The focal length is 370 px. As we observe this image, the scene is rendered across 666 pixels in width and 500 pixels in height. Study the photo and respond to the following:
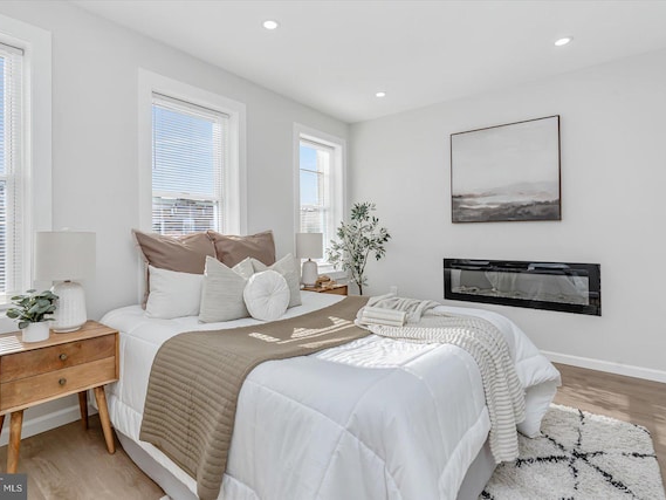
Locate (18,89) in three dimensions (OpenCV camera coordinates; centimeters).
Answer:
(-191, -97, 217)

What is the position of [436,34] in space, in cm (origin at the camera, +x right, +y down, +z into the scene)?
(77, -161, 278)

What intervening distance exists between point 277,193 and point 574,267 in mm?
2901

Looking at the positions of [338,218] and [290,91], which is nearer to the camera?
[290,91]

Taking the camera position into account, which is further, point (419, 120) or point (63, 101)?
point (419, 120)

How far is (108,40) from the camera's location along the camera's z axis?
8.25ft

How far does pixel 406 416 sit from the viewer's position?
1132mm

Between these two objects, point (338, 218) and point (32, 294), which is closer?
point (32, 294)

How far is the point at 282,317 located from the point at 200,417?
968 millimetres

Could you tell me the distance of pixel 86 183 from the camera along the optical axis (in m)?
2.41

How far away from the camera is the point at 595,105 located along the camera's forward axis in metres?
3.37

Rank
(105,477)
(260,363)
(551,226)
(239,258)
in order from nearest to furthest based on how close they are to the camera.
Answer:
(260,363), (105,477), (239,258), (551,226)

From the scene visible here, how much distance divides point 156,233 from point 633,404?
3.67 m

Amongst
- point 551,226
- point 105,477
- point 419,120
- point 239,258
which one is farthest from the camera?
point 419,120

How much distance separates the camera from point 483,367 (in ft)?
5.33

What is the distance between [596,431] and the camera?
2.30 meters

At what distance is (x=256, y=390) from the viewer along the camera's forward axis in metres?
1.32

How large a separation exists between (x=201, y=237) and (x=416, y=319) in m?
1.70

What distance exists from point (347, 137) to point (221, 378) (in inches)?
160

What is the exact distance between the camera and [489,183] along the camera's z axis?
390 cm

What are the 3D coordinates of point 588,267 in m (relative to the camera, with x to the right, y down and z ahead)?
(2.29, 0.16, 3.39)

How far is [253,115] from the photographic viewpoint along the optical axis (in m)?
3.55

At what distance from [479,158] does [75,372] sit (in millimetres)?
3902
